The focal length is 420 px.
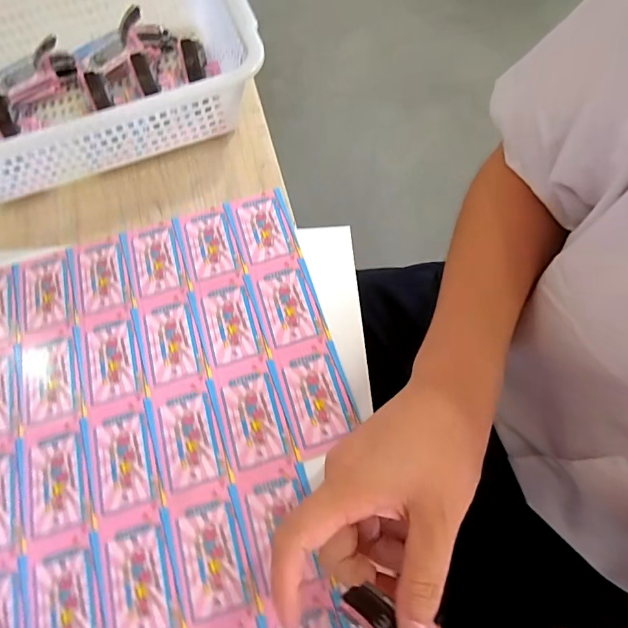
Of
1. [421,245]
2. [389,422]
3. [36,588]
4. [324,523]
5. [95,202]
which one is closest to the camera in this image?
[324,523]

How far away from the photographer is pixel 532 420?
393mm

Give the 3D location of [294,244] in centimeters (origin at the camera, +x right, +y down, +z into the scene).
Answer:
(-2.0, -7.1, 40.9)

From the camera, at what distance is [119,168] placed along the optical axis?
43.0cm

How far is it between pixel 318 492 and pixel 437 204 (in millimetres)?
1223

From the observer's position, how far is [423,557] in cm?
25.1

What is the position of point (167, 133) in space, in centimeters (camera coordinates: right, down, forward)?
(-14.9, -18.3, 39.8)

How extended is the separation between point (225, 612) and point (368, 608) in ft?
0.409

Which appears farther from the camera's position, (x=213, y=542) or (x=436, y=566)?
(x=213, y=542)

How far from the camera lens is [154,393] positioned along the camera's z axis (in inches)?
14.48

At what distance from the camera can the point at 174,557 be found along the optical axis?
0.336m

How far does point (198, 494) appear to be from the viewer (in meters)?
0.345

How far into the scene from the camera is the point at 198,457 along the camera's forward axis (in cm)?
35.4

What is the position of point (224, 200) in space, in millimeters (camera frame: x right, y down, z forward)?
(-95, -120, 424)

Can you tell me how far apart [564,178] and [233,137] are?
1.056 ft

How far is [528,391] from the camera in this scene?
0.388 m

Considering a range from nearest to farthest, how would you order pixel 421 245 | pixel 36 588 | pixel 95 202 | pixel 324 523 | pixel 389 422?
pixel 324 523, pixel 389 422, pixel 36 588, pixel 95 202, pixel 421 245

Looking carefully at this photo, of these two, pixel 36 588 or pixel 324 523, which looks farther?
pixel 36 588

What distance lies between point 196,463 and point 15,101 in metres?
0.453

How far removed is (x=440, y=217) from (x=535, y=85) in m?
1.046

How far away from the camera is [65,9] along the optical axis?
443 mm

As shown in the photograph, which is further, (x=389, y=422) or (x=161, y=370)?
(x=161, y=370)

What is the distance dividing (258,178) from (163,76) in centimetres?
17.3
